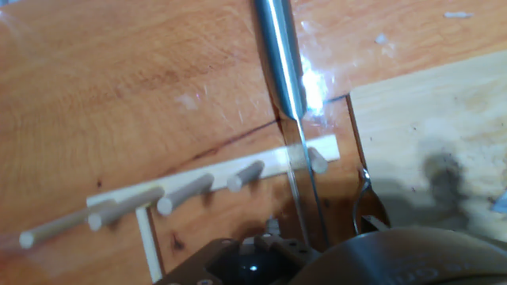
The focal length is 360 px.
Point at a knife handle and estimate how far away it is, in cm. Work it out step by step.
Location: (282, 60)
Edge pixels: (263, 62), (299, 56)
Size in pixels = √((299 − 263)² + (62 − 56)²) = 36 px
Real size ≈ 2.1 cm
Distance from the camera = focal length × real size / size in pixels = 360 × 2.1 / 36 = 21.0 cm
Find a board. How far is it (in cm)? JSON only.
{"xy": [430, 113], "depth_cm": 27.1}
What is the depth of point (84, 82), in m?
0.319
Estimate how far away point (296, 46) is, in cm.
20.1
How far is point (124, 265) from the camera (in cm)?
31.7
